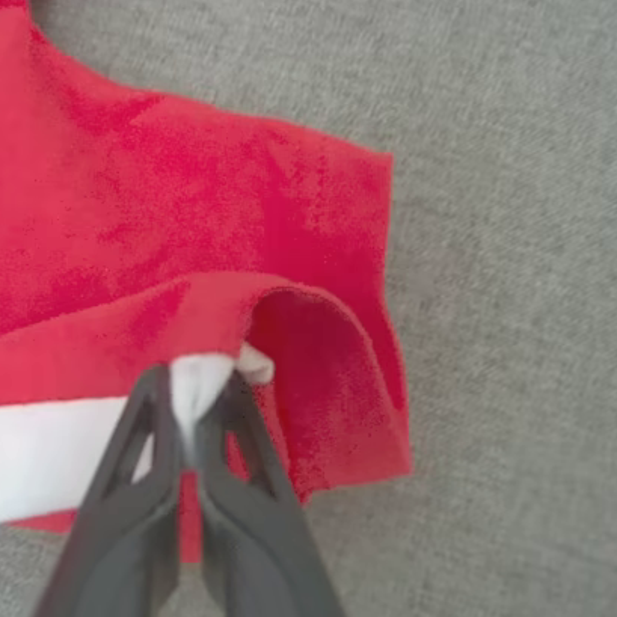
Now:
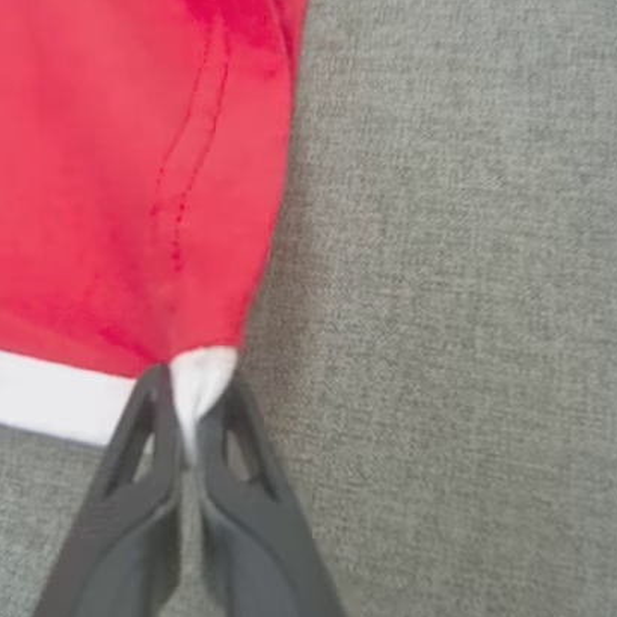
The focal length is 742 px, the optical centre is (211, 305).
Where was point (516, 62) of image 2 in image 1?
out of view
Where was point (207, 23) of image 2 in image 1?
hidden
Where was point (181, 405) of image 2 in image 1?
on the gripper
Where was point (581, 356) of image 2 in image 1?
out of view
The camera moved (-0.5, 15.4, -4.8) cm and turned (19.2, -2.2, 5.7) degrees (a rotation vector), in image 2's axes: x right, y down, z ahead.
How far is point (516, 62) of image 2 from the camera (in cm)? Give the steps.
Same point in image 1: out of view, so can't triangulate
Depth ≈ 14.5 cm
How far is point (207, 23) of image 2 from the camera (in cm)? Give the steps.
Same point in image 1: hidden, so can't triangulate
Depth ≈ 16.4 cm
